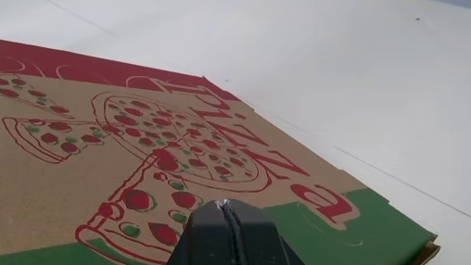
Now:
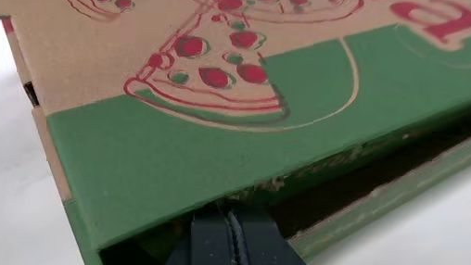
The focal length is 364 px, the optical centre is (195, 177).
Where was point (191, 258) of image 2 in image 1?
on the gripper
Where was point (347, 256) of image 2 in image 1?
out of view
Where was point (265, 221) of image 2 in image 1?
on the gripper
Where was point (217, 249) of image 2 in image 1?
on the gripper
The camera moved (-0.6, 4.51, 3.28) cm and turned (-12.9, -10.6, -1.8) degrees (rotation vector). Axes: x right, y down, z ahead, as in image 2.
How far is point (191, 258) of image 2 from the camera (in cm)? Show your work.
In image 1: it moves with the camera, so can't triangulate
Depth ~ 7.3 cm
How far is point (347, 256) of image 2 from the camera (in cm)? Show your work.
In image 1: out of view, so can't triangulate
Depth ~ 15.8 cm
